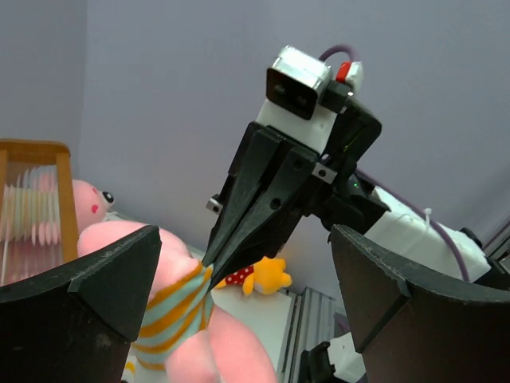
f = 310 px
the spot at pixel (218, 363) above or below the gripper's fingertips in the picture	below
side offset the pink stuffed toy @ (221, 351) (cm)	left 1.6
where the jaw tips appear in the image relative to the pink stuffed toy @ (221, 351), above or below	above
